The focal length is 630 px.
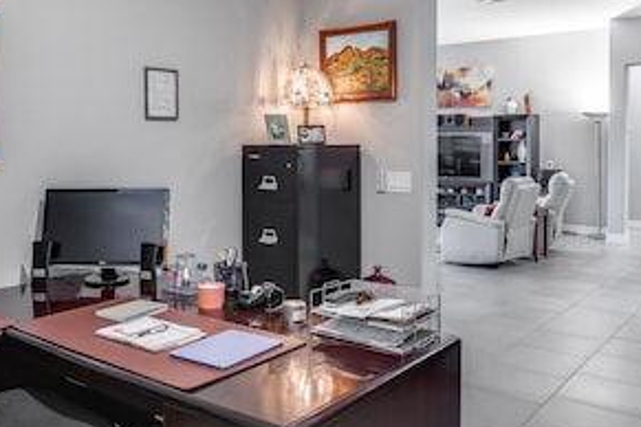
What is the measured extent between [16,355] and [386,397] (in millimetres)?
1676

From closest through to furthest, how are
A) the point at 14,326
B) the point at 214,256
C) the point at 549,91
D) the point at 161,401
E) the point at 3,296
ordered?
the point at 161,401 < the point at 14,326 < the point at 3,296 < the point at 214,256 < the point at 549,91

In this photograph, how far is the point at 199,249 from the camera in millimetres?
3693

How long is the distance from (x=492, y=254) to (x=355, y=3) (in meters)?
3.59

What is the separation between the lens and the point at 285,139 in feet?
13.4

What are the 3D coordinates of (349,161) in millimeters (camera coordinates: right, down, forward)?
(174, -346, 4029)

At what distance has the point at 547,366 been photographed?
3.94 metres

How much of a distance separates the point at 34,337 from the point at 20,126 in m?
1.14

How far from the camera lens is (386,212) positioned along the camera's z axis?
4.03 meters

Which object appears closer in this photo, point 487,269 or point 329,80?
point 329,80

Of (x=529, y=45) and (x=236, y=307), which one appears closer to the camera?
(x=236, y=307)

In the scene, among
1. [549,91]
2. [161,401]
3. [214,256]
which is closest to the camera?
[161,401]

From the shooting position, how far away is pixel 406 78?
12.7 feet

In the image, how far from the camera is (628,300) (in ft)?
18.0

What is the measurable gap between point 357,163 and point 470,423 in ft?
5.50

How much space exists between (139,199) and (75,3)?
3.32 feet

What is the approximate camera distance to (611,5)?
24.2 ft

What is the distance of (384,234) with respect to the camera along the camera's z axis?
4.05 metres

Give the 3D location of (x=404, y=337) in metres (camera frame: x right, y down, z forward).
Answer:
(0.24, 0.35, 1.89)

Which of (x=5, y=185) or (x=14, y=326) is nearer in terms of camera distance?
(x=14, y=326)

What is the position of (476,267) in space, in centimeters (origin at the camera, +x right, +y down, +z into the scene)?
(166, 55, 693)

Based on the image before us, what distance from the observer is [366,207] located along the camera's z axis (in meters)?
4.11

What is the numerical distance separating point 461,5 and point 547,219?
2.66 metres
